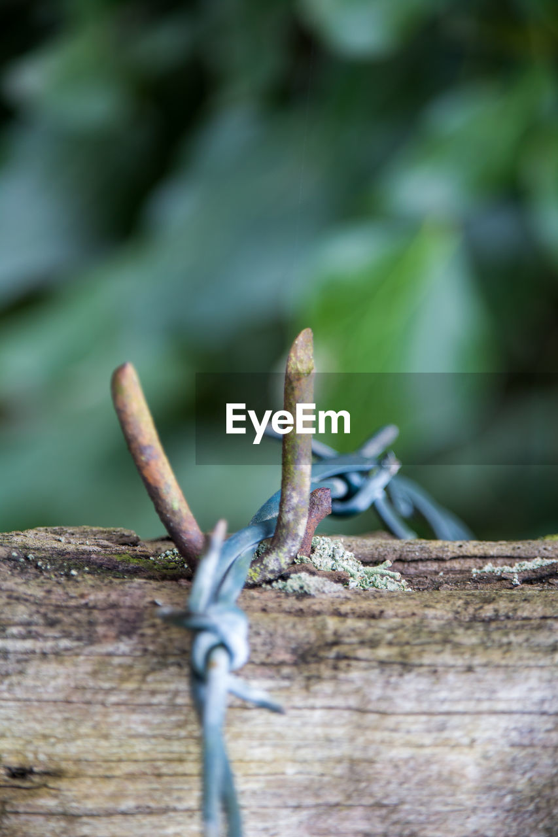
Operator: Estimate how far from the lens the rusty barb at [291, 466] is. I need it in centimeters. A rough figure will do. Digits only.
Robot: 16
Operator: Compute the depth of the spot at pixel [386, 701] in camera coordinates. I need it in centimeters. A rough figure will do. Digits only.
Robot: 15
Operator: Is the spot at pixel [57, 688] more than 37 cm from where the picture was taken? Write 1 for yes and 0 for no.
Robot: 0
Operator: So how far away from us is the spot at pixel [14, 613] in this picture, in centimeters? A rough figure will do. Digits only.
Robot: 16
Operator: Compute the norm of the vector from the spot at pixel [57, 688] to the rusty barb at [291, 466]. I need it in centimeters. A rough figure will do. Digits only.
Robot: 5
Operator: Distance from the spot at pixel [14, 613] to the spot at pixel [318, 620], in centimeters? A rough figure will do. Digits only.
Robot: 5
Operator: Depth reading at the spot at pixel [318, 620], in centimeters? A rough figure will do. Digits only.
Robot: 16
